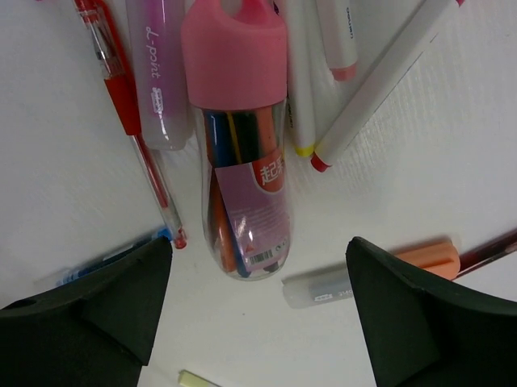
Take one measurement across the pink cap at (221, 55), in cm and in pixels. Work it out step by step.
Actual size ≈ 4.0 cm
Opposite edges: (183, 55), (286, 55)
Apparent size = 286 - 183 = 103 px
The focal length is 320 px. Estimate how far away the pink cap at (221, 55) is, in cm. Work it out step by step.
Distance from the camera = focal length * actual size / apparent size = 320 * 4.0 / 103 = 12.4 cm
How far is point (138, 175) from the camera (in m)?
0.191
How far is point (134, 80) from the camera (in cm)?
15.9
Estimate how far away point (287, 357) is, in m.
0.296
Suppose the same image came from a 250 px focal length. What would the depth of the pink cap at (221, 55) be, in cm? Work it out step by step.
Distance from the camera = focal length * actual size / apparent size = 250 * 4.0 / 103 = 9.7 cm
